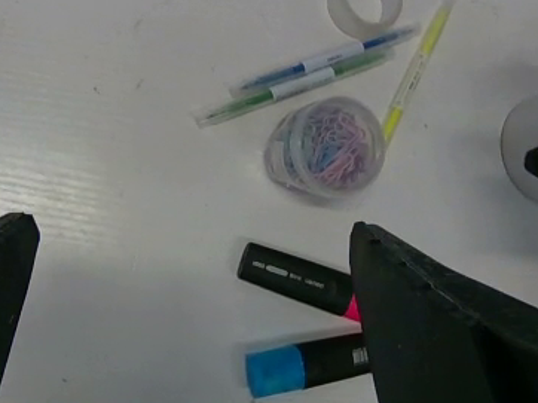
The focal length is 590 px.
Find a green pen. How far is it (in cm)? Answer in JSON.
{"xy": [369, 60], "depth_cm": 41.2}
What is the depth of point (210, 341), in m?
0.361
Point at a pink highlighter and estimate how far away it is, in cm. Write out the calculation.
Position in the image: (317, 286)
Opposite edges: (297, 300), (310, 262)
Size in pixels = √((310 - 297)² + (300 - 262)²) = 40 px
True size ≈ 2.5 cm
Depth = focal length × true size / size in pixels = 590 × 2.5 / 40 = 36.9 cm
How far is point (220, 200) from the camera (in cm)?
37.4
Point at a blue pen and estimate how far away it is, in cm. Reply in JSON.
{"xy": [329, 57], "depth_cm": 40.4}
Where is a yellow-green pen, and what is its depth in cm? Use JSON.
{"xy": [415, 70], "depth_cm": 42.1}
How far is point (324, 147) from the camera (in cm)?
34.9
